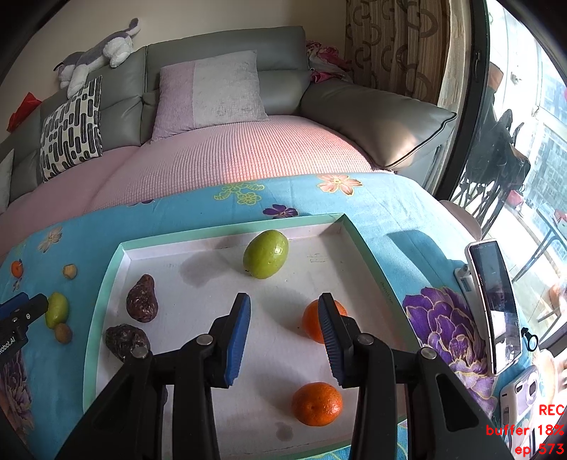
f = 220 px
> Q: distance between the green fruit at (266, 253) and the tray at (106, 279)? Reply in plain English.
A string stretched from the green fruit at (266, 253) to the tray at (106, 279) would measure 7.3 inches.
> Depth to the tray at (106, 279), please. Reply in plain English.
The distance from the camera to the tray at (106, 279) is 7.2 inches.
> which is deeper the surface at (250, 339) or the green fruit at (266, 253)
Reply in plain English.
Comparing the surface at (250, 339) with the green fruit at (266, 253), the object at greater depth is the green fruit at (266, 253).
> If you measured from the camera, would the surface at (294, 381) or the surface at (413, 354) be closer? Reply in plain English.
For the surface at (294, 381) versus the surface at (413, 354), closer to the camera is the surface at (413, 354).
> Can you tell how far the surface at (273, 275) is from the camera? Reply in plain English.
The surface at (273, 275) has a depth from the camera of 9.0 inches.
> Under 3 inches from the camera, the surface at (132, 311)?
no
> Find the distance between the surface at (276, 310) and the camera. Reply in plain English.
From the lens, the surface at (276, 310) is about 7.9 inches away.
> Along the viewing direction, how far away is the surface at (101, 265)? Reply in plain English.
Relative to the camera, the surface at (101, 265) sits at a depth of 9.1 inches.
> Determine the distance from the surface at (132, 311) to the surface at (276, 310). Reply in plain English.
A straight line from the surface at (132, 311) to the surface at (276, 310) would be 5.6 inches long.
